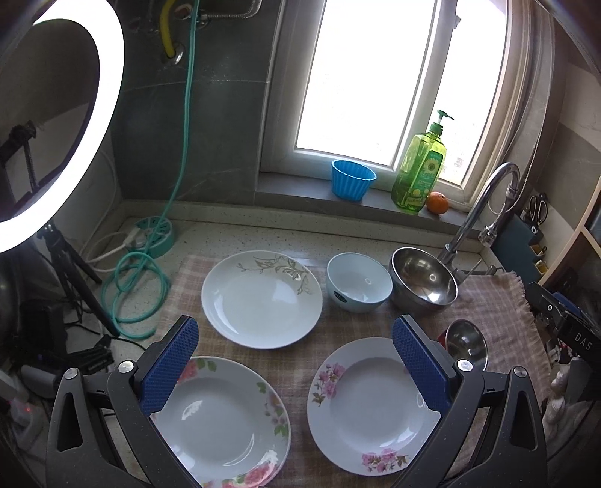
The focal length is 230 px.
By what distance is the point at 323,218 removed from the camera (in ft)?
1.628

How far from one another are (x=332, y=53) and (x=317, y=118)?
0.553 ft

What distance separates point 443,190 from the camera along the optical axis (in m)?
0.620

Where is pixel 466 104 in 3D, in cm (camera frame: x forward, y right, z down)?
(41.1, 46.9, -39.9)

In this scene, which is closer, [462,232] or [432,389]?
[432,389]

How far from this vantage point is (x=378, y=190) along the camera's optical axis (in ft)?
1.866

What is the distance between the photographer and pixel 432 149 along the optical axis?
405 millimetres

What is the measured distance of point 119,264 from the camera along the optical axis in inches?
10.62

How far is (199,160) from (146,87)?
19.4cm

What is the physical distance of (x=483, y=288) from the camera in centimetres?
43.2

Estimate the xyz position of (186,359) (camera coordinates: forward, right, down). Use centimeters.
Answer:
(8.9, -5.1, 5.1)

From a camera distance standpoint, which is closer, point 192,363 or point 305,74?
point 192,363

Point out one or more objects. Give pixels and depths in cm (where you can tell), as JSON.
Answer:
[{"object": "speckled countertop", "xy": [263, 233], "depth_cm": 48.8}, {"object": "ring light", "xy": [109, 94]}]

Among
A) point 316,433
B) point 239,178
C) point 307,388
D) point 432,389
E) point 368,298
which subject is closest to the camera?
point 432,389

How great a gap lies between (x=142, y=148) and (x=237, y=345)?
43.2cm

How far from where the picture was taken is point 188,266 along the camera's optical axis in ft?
1.129

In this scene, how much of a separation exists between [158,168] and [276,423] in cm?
50.2

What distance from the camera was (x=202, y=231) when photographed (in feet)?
1.510
